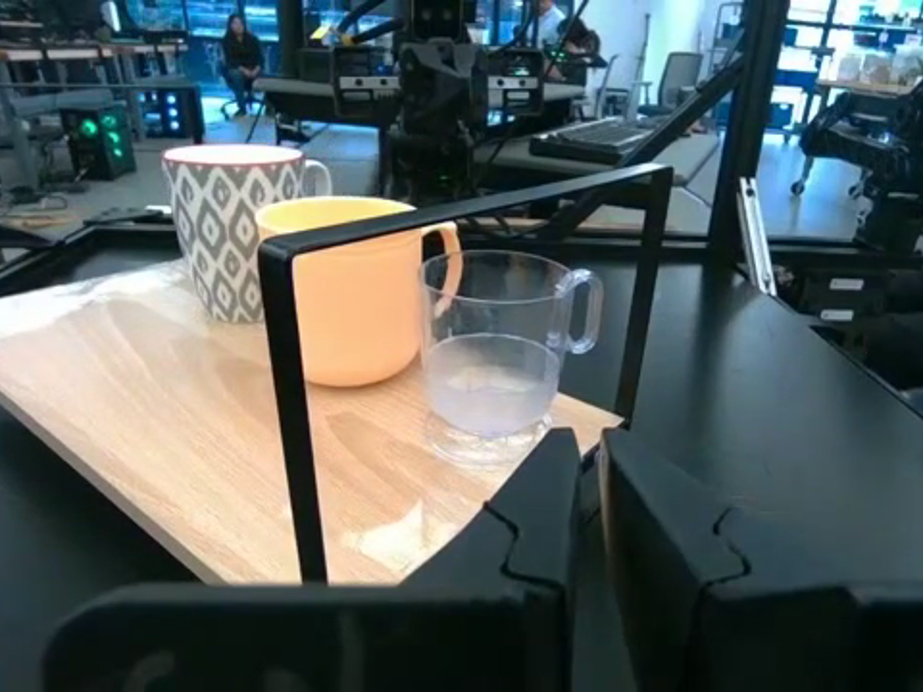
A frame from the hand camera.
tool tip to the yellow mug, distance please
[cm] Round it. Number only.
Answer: 23
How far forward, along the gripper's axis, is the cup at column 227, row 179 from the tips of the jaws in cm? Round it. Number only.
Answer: 29
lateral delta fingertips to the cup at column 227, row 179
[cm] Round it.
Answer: left: 20
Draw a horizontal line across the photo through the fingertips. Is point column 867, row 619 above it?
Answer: no
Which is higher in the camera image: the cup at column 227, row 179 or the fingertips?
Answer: the cup at column 227, row 179
